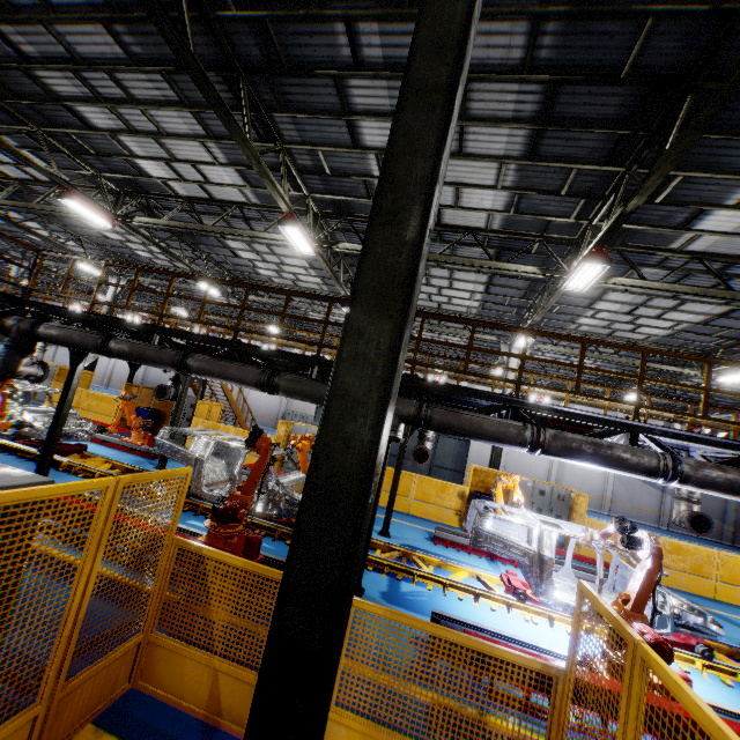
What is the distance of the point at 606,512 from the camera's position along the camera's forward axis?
93.6 ft

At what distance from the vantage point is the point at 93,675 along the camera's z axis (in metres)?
3.32

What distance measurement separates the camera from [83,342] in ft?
27.0

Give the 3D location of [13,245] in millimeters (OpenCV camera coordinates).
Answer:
(-23213, -8089, 24078)

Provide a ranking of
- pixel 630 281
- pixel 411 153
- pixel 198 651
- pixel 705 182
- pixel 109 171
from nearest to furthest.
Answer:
pixel 411 153 < pixel 198 651 < pixel 705 182 < pixel 630 281 < pixel 109 171

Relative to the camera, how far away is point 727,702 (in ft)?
19.9

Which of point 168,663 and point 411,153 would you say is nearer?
point 411,153

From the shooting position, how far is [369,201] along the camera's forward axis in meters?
10.6

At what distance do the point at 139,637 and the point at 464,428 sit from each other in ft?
16.8

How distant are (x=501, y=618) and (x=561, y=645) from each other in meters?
1.05

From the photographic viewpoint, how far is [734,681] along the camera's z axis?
681 centimetres

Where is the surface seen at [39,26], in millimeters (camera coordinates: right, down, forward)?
(-6447, -6718, 7227)

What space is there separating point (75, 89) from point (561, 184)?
1153cm

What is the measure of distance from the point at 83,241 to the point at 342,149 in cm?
1839

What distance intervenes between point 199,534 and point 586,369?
790 cm

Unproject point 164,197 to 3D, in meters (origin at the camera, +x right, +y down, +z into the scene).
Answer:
(-7.12, -6.00, 12.84)

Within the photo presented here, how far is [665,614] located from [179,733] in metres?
8.10

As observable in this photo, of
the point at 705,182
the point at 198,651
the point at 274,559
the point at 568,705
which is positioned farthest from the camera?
the point at 705,182

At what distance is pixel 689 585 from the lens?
12.1m

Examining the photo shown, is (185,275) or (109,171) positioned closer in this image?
(185,275)

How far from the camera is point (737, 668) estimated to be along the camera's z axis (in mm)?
6762

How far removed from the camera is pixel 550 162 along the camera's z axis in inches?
300
